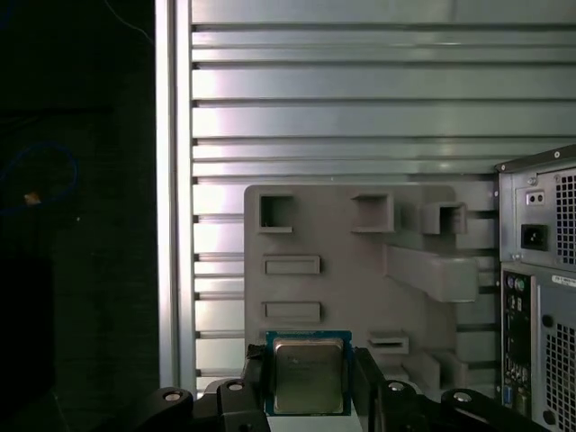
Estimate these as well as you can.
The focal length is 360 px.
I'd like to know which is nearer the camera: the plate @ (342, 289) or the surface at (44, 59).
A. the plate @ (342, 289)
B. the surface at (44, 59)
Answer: A.
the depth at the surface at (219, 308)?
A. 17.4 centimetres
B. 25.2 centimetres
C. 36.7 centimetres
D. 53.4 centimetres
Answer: C.
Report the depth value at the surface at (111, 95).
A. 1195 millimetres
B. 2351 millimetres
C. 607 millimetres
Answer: A.
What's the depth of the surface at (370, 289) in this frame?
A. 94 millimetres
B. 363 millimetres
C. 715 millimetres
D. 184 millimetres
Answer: B.
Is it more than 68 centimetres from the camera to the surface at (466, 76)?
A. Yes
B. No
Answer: B.
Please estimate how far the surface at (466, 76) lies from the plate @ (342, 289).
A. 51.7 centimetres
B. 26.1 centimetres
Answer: B.
